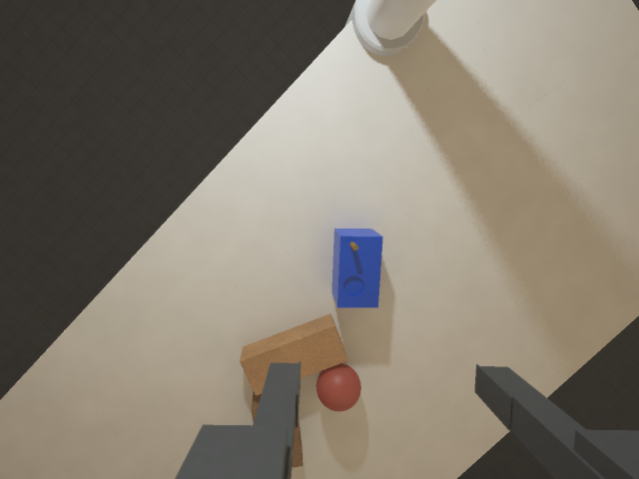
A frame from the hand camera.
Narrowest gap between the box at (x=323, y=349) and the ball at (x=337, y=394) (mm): 6
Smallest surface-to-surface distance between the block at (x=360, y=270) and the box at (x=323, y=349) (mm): 33
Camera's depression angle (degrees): 77
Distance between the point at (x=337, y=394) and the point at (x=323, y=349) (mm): 63
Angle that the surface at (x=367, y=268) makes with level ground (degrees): 0
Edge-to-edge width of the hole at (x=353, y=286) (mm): 28
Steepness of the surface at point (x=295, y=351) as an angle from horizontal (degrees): 0
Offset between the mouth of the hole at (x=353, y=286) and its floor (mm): 4
